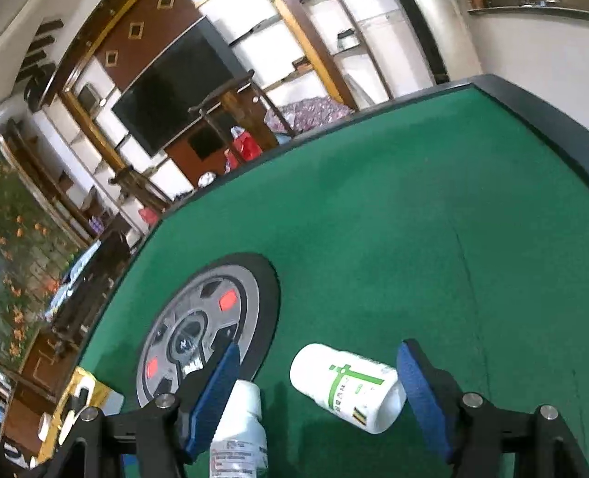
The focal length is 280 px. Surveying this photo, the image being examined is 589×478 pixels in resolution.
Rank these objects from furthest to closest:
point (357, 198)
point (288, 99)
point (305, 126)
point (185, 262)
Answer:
point (288, 99) → point (305, 126) → point (185, 262) → point (357, 198)

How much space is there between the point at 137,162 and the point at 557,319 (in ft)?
10.404

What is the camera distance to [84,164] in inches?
98.90

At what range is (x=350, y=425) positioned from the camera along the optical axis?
12.8cm

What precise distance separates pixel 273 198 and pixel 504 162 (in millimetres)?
301

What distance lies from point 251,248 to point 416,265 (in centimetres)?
20.0

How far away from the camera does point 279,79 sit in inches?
75.20

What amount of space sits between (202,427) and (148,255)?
0.609 meters

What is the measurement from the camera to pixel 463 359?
12.0cm

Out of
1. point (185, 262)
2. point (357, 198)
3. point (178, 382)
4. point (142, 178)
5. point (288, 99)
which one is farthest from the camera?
point (288, 99)

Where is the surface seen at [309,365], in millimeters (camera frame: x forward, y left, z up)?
(138, -7, -66)

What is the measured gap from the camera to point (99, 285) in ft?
5.054

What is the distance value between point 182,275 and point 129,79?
8.275 feet

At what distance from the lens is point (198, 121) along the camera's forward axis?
7.179 feet

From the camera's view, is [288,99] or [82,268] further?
[288,99]

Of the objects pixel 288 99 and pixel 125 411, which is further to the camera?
pixel 288 99

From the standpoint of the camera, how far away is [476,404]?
59mm

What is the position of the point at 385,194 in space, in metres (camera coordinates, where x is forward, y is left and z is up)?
(0.268, -0.089, 0.045)

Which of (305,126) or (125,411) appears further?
(305,126)

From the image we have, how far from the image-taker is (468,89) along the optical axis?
0.368m

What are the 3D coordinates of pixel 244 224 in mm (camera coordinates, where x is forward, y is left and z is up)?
(393, 70, 20)

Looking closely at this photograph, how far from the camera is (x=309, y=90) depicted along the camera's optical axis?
6.389 feet

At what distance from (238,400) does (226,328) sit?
0.104 m
